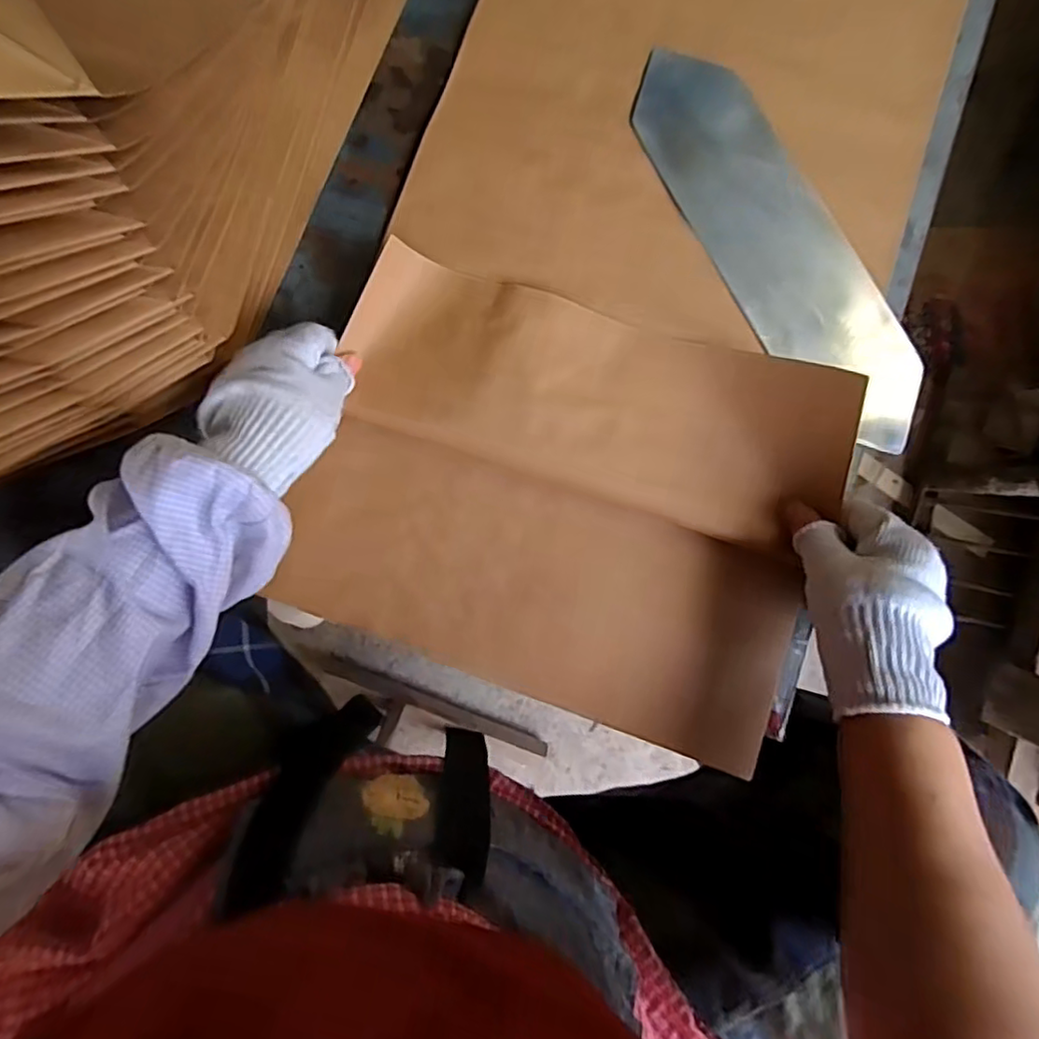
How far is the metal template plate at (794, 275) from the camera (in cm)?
44.6
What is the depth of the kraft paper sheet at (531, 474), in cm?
40.8
